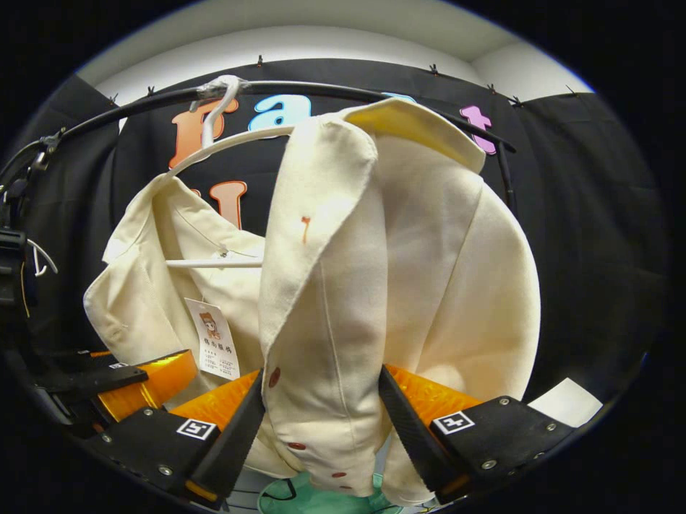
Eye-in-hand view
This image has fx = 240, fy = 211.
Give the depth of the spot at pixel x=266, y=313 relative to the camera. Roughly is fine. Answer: It's 10cm away.
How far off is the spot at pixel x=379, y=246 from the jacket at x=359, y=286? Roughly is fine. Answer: ~2cm
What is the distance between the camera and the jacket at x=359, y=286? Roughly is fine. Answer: Depth: 10cm.
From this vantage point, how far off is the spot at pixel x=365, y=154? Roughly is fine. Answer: I'd say 8cm.
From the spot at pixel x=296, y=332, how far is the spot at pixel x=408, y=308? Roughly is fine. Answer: My estimate is 6cm.
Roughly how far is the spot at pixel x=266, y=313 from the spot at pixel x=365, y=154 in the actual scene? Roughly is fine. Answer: The distance is about 9cm.
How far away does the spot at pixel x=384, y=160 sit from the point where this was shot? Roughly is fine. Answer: The spot at pixel x=384, y=160 sits about 10cm away.
